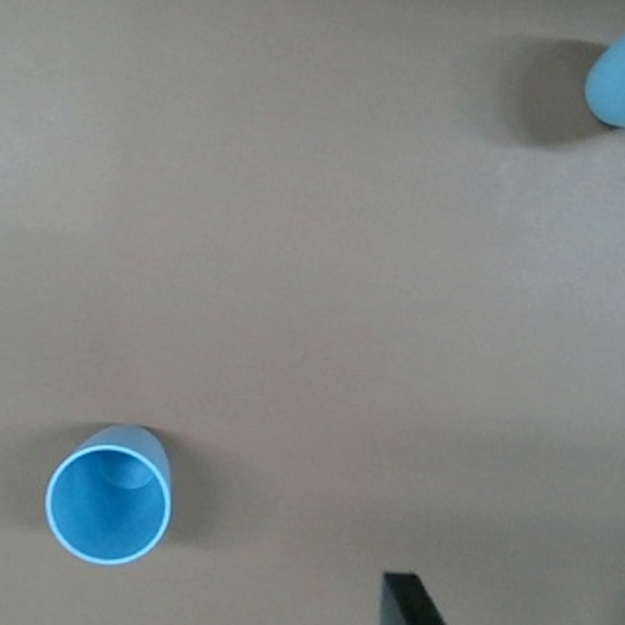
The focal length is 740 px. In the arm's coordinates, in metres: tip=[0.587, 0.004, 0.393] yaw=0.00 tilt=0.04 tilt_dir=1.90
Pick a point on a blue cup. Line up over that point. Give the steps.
Blue cup: at (108, 491)
Going straight down, the gripper lands at: (208, 362)
Offset right in the image ≈ -0.077 m
Offset up in the image ≈ -0.097 m
Image right, in the arm's axes = (cos(yaw), sin(yaw)) = (cos(0.00), sin(0.00)) = (1.000, 0.000)
Image up, in the arm's axes = (-sin(yaw), cos(yaw)) = (0.000, 1.000)
Move = offset right × image right + offset up × image up = -0.077 × (1.000, 0.000) + (-0.097) × (0.000, 1.000) = (-0.077, -0.097) m
Goal = tip + move = (0.587, 0.004) + (-0.077, -0.097) = (0.510, -0.093) m
Length of the move = √((-0.077)² + (-0.097)²) = 0.124 m
Lined up before moving (within 0.02 m)? 0.124 ≥ 0.02, so no
